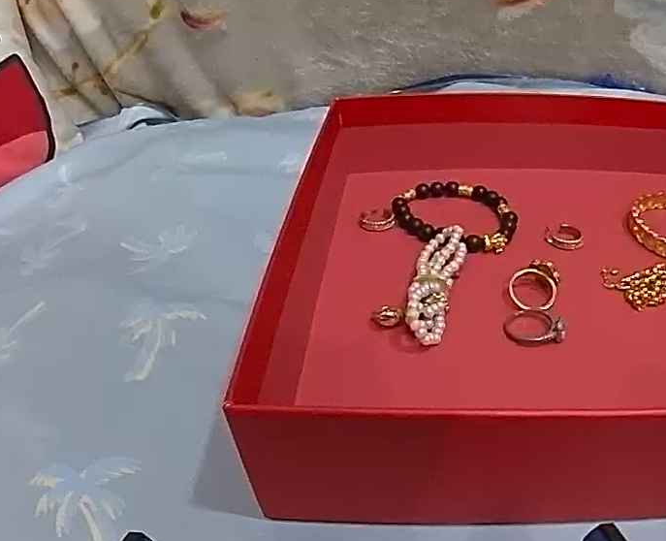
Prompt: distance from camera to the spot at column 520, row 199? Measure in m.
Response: 0.306

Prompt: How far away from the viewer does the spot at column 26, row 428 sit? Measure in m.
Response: 0.208

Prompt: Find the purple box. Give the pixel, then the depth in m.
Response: Can't see any purple box.

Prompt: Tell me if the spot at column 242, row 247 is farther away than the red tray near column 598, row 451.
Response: Yes.

